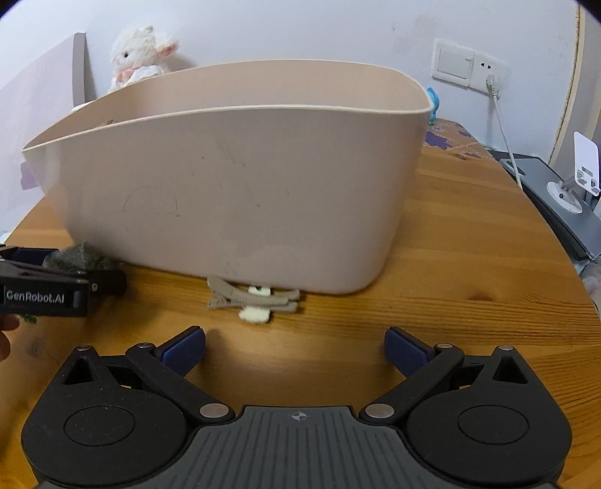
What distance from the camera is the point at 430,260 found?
0.198 meters

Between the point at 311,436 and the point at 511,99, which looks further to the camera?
the point at 511,99

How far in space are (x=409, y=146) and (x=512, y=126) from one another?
0.633 meters

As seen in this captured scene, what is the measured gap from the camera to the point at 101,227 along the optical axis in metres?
0.151

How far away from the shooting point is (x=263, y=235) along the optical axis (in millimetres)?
131

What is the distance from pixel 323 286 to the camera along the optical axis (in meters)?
0.158

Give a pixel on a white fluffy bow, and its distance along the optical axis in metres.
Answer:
(253,299), 0.163 metres

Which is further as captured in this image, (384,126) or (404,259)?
(404,259)

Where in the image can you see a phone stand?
(575, 180)

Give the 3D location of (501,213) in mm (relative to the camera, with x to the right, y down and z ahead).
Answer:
(220, -55, 246)

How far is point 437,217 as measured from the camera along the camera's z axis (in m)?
0.234

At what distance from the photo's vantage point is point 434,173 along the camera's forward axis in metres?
0.294

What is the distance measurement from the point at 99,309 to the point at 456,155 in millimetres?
457

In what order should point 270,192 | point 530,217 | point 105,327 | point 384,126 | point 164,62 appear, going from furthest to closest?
point 164,62
point 530,217
point 105,327
point 270,192
point 384,126

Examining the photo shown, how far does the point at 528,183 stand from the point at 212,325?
55.5 centimetres

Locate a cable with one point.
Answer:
[495, 93]

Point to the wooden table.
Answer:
(469, 263)

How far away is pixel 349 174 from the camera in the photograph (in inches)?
3.95

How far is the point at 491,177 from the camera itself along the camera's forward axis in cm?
30.2

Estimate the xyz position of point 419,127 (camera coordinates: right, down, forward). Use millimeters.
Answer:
(46, -53, 93)

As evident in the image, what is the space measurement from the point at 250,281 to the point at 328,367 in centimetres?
6.6
